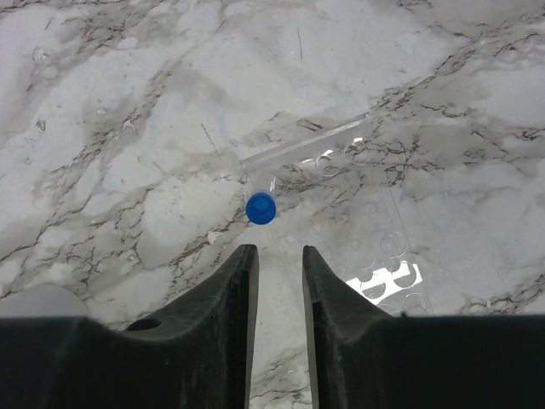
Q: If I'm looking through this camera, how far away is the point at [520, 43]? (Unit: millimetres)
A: Roughly 225 mm
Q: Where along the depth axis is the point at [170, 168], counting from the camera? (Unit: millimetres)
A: Roughly 245 mm
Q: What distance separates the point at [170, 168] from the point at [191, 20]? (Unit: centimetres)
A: Roughly 9.5 cm
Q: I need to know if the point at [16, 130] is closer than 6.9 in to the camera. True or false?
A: False
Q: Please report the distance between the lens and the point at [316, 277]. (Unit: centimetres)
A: Roughly 10.7 cm
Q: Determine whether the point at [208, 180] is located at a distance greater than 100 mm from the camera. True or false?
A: True
